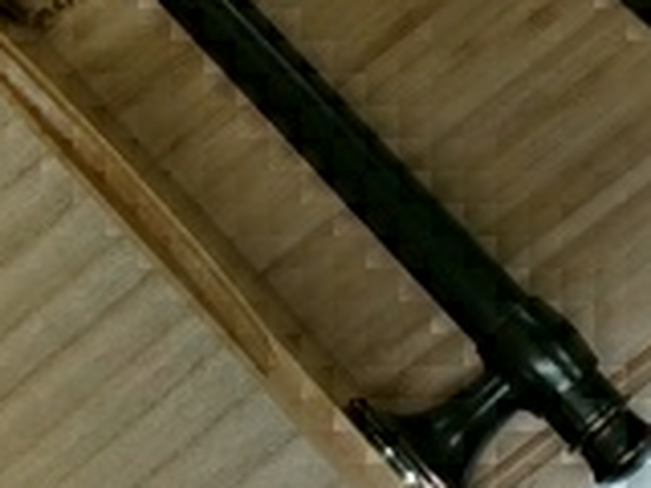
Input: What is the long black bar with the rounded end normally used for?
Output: pulling something open or shut
Input: how far between point column 429, row 372 and the black bar handle at pixel column 339, row 160
Output: 8.7 cm.
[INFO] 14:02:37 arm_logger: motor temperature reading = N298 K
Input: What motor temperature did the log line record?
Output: N298 K
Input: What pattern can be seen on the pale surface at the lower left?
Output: streaky wood grain
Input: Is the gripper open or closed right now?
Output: The gripper can't be seen in this photo, so there's no telling.
Input: Straight-line distance, point column 510, row 469 to point column 437, row 136?
Output: 11.7 cm.
